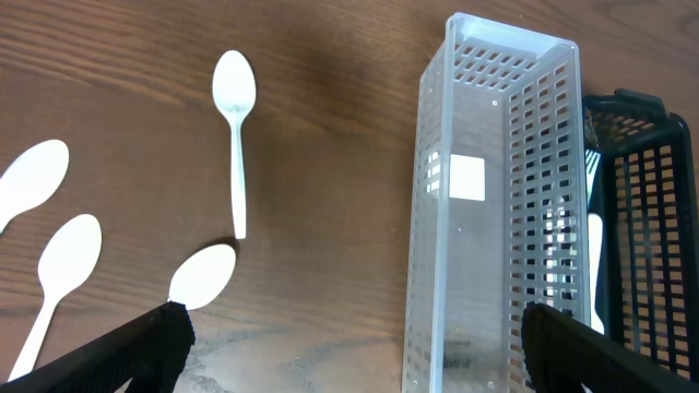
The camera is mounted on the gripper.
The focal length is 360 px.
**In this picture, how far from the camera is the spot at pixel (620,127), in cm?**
~35.2 cm

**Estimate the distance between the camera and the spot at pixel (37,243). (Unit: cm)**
~27.4 cm

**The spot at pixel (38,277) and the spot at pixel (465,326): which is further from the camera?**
the spot at pixel (465,326)

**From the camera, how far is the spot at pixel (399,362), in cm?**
~32.4 cm

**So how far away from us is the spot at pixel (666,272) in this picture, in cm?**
~33.2 cm

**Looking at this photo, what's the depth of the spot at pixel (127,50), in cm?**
~31.4 cm

